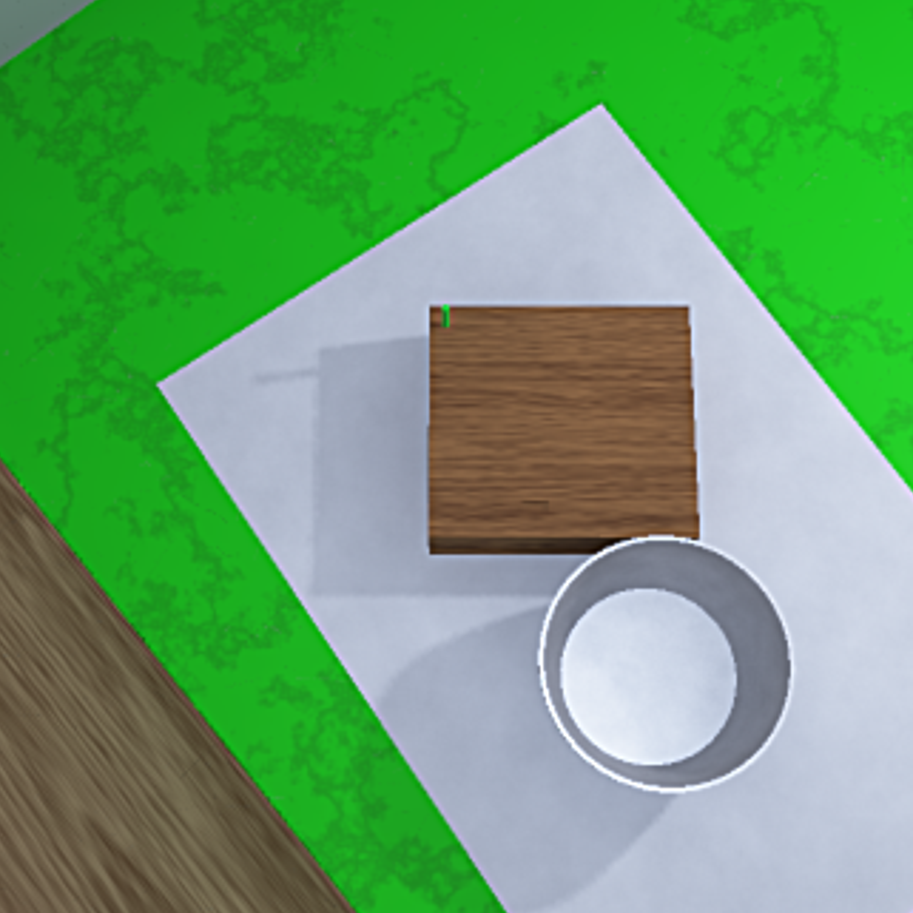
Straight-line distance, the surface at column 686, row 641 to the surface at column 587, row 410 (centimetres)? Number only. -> 19.5
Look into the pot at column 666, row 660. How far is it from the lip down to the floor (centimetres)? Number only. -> 9.4
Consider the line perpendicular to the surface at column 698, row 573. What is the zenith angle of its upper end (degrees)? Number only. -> 78
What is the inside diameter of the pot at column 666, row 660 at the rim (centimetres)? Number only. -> 17.3
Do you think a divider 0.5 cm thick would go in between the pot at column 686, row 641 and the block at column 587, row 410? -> yes
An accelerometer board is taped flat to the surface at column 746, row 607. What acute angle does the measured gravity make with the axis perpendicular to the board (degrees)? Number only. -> 79
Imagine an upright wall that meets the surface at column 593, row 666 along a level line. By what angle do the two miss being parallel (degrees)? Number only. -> 90
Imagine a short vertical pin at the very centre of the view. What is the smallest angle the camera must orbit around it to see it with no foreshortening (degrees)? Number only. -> 75
